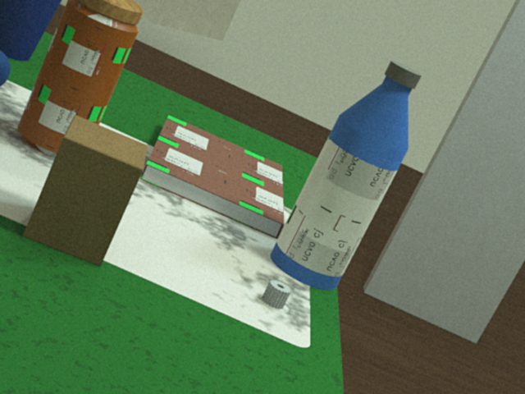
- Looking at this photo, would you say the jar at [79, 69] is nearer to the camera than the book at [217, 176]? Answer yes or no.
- yes
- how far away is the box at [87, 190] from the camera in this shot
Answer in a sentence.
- The estimated depth of the box at [87, 190] from the camera is 71.2 centimetres.
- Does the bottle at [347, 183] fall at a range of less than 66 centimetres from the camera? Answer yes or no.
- no
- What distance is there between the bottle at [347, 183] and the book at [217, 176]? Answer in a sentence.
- The distance separating the bottle at [347, 183] and the book at [217, 176] is roughly 19.3 centimetres.
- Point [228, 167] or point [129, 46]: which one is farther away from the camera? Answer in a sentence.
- Ranking point [228, 167] and point [129, 46] by depth, the farther comes out as point [228, 167].
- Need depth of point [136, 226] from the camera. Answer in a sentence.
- The picture puts point [136, 226] at a depth of 83.8 centimetres.
